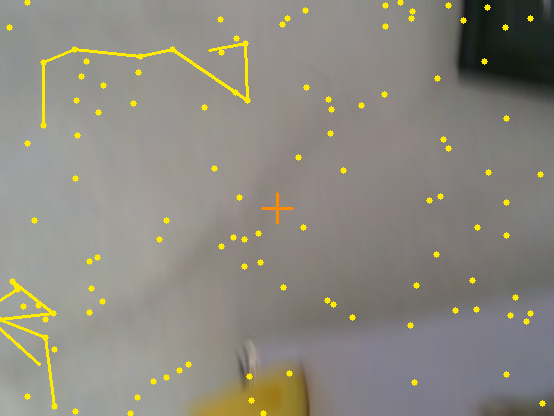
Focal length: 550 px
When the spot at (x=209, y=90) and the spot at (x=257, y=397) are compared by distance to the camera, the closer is the spot at (x=257, y=397).
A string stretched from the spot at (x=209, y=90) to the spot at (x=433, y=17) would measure 10.8 cm.
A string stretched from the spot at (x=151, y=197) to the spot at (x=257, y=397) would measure 15.7 cm.
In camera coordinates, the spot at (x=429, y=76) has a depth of 24.5 cm.
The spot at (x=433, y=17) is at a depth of 24.6 cm.
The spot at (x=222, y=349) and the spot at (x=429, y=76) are 15.0 cm apart.
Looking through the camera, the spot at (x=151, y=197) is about 22.6 cm away.
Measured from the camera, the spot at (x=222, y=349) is 22.7 cm away.
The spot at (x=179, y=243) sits 22.7 cm from the camera.
